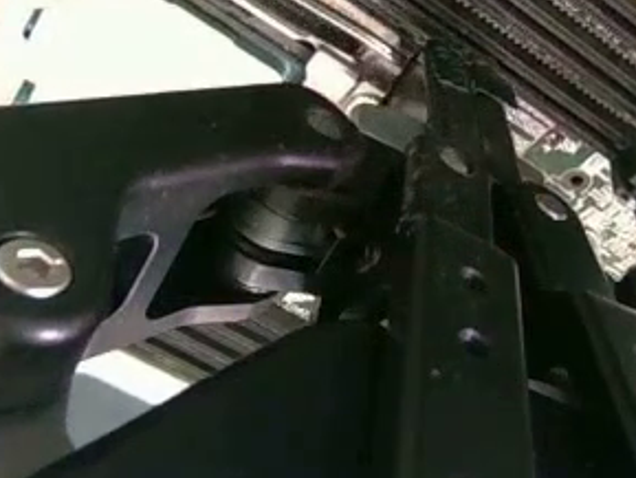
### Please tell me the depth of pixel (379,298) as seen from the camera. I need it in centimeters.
9.4 centimeters

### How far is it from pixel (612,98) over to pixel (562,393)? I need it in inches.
3.2 inches

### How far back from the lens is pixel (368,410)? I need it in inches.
3.1 inches

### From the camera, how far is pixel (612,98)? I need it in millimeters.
154 millimeters

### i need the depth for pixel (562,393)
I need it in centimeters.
9.2 centimeters

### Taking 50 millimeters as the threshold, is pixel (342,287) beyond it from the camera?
yes

